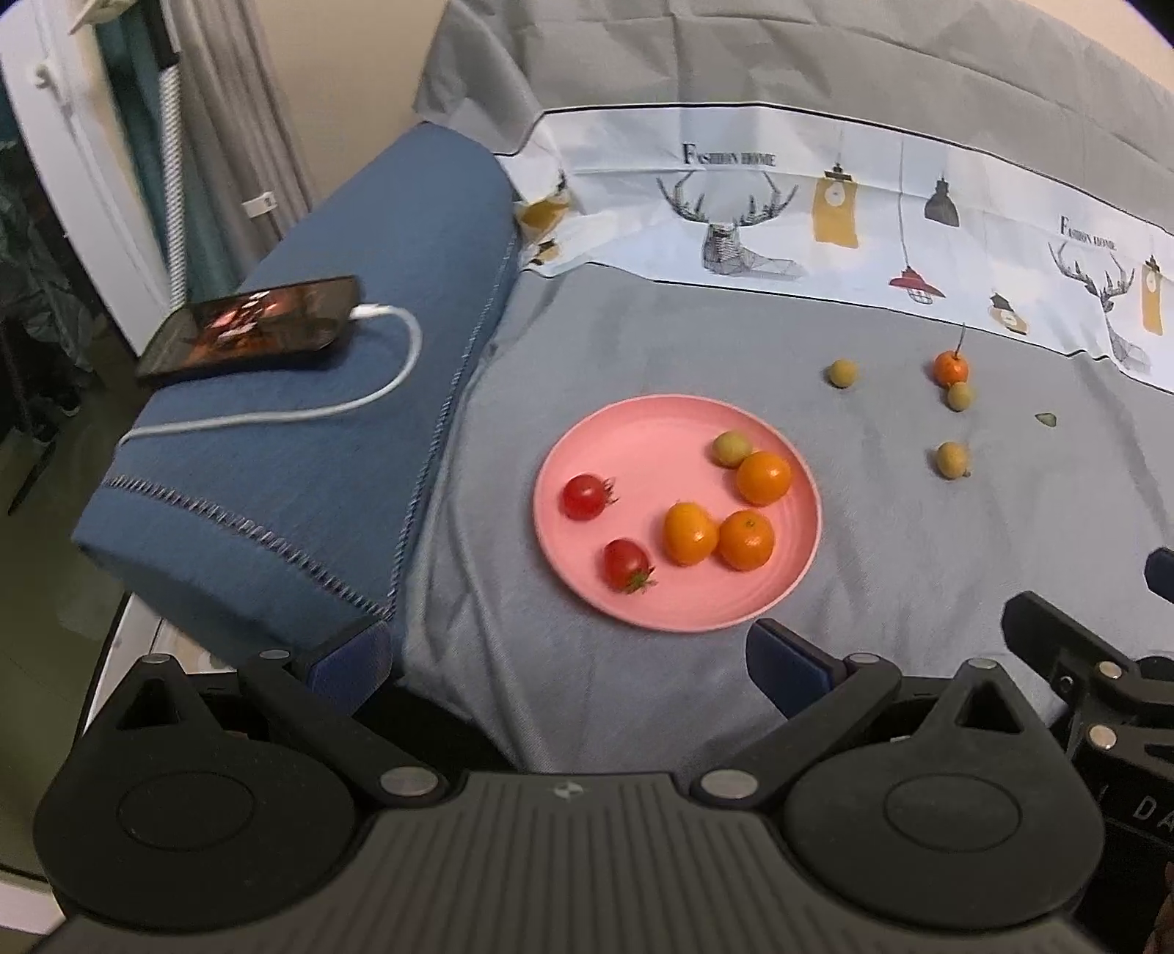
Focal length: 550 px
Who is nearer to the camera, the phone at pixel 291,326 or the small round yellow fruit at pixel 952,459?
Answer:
The phone
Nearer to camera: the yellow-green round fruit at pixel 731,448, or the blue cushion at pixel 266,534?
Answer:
The blue cushion
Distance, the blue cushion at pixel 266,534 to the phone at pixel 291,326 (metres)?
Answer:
About 0.132 m
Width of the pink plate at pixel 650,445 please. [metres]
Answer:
About 0.197 m
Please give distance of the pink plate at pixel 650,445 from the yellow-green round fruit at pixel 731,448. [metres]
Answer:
About 0.063 m
